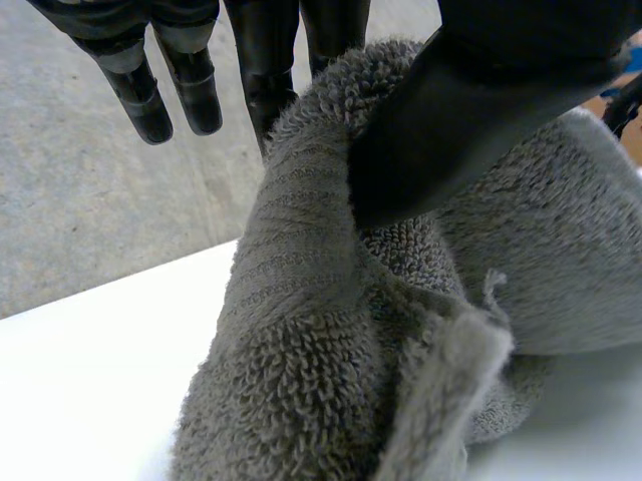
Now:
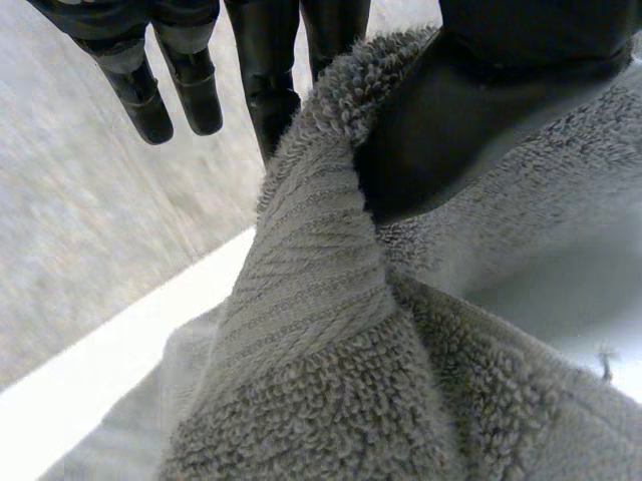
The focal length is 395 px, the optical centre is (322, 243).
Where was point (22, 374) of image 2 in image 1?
[39, 302]
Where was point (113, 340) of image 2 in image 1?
[121, 295]
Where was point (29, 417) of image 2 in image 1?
[34, 343]
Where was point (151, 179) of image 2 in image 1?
[194, 160]
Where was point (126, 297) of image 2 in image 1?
[144, 259]
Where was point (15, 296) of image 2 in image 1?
[51, 233]
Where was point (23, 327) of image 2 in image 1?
[51, 262]
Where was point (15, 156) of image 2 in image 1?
[83, 113]
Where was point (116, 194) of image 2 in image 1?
[160, 166]
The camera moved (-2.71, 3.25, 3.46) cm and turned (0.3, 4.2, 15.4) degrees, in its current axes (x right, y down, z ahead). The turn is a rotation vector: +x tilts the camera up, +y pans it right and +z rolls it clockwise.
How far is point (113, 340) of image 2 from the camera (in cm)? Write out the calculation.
Same point in image 1: (121, 295)
Lens distortion: small
With the camera's turn undone = (121, 295) rotated by (-0.3, -4.2, -15.4) degrees = (106, 357)
Disparity in y = 357 - 340 = 17 px
Pixels from centre = 357 - 243 = 114 px
Depth = (focal length · move down - pixels from centre · move ahead) / disparity = (395 · 3.25 - 114 · 3.46) / 17 = (1283.75 - 394.44) / 17 = 889.31 / 17 = 52.3 cm
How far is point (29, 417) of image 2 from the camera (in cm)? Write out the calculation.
Same point in image 1: (34, 343)
Lens distortion: small
With the camera's turn undone = (34, 343) rotated by (-0.3, -4.2, -15.4) degrees = (27, 432)
Disparity in y = 432 - 417 = 15 px
Pixels from centre = 432 - 243 = 189 px
Depth = (focal length · move down - pixels from centre · move ahead) / disparity = (395 · 3.25 - 189 · 3.46) / 15 = (1283.75 - 653.94) / 15 = 629.81 / 15 = 42.0 cm
